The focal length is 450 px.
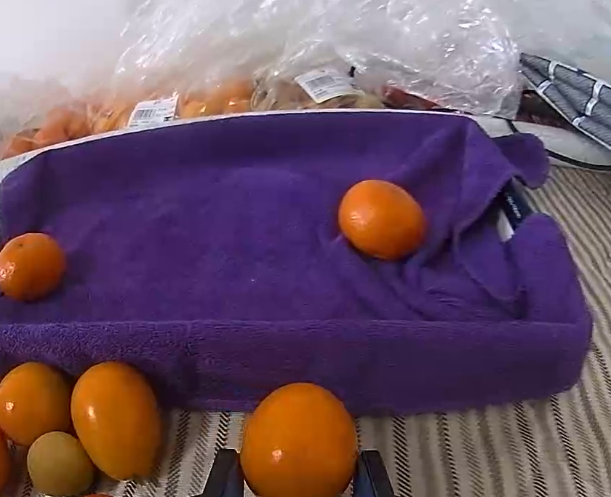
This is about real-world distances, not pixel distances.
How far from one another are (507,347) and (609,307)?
0.344 ft

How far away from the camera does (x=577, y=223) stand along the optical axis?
25.1 cm

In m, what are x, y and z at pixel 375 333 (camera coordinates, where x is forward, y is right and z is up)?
(0.136, 0.022, -0.026)

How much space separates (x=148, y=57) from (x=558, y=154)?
385 mm

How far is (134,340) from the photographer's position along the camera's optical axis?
14.5cm

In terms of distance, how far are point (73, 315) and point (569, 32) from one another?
1.182 feet

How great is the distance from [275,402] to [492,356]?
0.240 feet

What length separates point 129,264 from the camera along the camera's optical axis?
0.234 metres

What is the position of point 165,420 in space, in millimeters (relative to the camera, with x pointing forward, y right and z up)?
(157, -54, -65)

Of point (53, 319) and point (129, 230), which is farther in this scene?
point (129, 230)

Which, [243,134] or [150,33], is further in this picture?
[150,33]

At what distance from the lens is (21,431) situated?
0.437ft

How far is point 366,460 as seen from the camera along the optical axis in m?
0.102

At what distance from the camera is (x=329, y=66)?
1.217 ft

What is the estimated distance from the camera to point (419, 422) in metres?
0.148

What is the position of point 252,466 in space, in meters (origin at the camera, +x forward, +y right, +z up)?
(0.102, -0.013, -0.054)

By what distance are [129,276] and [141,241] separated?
0.108 feet

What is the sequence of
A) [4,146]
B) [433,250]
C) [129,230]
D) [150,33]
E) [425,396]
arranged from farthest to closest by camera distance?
[150,33] → [4,146] → [129,230] → [433,250] → [425,396]

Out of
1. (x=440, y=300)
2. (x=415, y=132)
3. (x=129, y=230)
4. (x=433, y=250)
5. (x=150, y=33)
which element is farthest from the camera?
(x=150, y=33)

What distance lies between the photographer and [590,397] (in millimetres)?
149

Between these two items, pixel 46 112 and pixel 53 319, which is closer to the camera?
pixel 53 319

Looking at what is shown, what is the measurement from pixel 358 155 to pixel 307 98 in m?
0.092

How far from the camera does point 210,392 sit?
0.151 m
